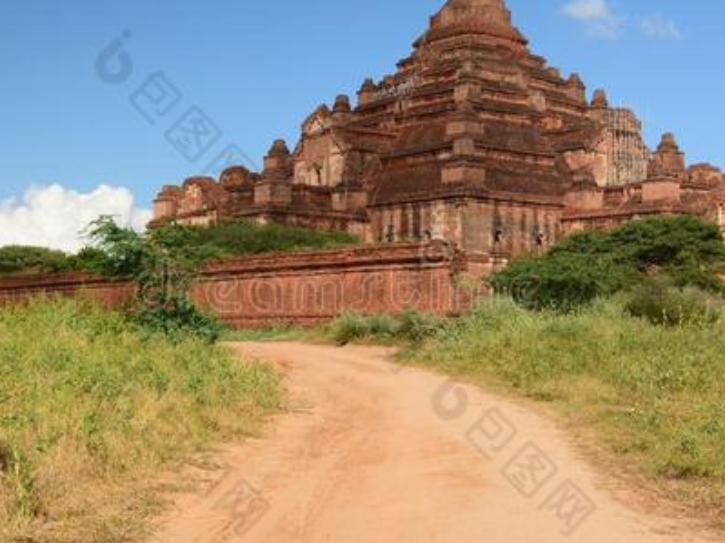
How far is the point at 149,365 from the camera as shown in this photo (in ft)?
40.3

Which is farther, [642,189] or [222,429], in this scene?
[642,189]

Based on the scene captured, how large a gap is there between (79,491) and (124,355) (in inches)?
214

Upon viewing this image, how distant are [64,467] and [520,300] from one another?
18.4m

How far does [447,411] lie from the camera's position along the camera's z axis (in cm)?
1270

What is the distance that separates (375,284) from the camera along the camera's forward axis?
81.1 feet

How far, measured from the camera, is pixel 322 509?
768 centimetres

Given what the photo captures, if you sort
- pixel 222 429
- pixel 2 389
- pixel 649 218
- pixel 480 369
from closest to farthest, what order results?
pixel 2 389 < pixel 222 429 < pixel 480 369 < pixel 649 218

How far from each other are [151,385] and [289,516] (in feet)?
13.7

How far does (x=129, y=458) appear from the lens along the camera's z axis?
8.53 meters

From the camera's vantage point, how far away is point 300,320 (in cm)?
2627

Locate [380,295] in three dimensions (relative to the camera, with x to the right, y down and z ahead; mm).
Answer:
(403, 525, 24575)

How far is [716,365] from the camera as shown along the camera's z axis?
44.2ft

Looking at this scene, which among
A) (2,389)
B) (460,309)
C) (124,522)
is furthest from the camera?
(460,309)

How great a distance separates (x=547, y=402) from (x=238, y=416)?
4247 millimetres

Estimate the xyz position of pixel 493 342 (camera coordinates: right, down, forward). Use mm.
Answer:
(2062, 1118, 17467)

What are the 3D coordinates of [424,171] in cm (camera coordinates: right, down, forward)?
(220, -356, 3939)

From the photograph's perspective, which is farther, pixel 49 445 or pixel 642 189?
pixel 642 189

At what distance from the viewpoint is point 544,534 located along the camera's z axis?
23.4 feet

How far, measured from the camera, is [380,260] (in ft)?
80.9

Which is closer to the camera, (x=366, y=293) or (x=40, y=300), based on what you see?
(x=40, y=300)

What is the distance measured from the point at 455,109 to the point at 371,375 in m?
24.7

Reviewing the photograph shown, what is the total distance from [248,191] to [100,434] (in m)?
33.3
